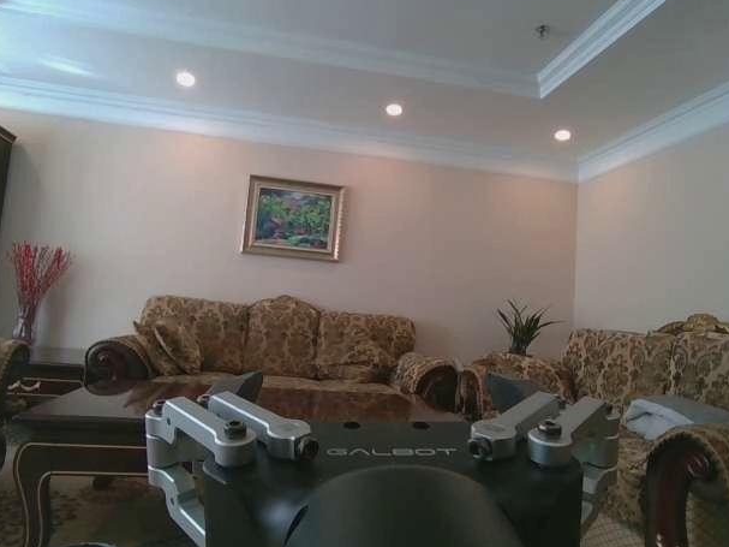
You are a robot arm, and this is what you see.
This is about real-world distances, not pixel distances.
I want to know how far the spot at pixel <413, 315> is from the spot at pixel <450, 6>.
Looks like 2.30 m.
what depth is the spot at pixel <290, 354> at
Roughly 3.44 m.
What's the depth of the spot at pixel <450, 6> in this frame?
Estimated at 2.57 m.
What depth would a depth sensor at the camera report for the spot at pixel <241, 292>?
That's 3.73 m.
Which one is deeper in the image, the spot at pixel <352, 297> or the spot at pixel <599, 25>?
The spot at pixel <352, 297> sits farther back.
